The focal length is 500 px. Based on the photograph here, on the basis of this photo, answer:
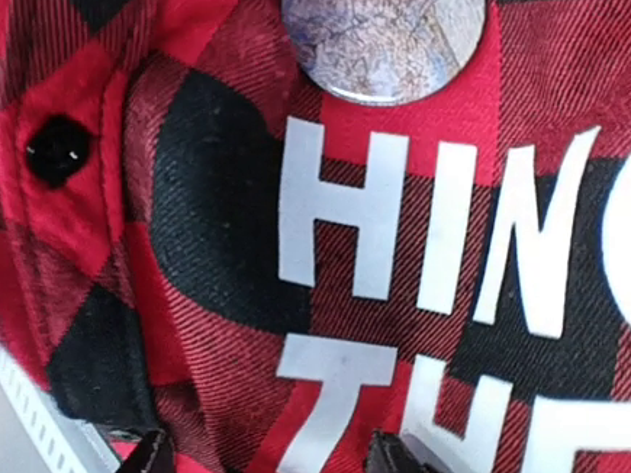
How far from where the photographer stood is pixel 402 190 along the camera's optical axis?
97mm

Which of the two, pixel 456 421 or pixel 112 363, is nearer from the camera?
pixel 456 421

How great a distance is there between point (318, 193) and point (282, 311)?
25mm

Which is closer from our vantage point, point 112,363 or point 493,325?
point 493,325

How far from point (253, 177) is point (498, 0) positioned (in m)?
0.060

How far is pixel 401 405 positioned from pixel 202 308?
1.73 inches

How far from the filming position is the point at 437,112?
9.3 centimetres

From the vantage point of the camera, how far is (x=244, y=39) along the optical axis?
0.097 metres

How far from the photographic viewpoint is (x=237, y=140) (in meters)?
0.096

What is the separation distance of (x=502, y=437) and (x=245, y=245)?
0.196ft

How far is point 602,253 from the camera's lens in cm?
6.7

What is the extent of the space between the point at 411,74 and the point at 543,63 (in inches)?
1.05

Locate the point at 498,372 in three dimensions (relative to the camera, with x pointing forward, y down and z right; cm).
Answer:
(7.9, 2.3, 3.1)

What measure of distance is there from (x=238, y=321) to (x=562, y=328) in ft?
0.196

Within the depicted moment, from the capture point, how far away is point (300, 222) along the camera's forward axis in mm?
100

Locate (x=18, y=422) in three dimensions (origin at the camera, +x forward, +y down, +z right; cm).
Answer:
(25.6, 12.0, -18.2)

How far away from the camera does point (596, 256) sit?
6.8 centimetres

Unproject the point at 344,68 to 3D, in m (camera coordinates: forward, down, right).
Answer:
(0.096, -0.034, 0.006)

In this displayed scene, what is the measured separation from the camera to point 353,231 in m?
0.099

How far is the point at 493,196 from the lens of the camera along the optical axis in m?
0.086
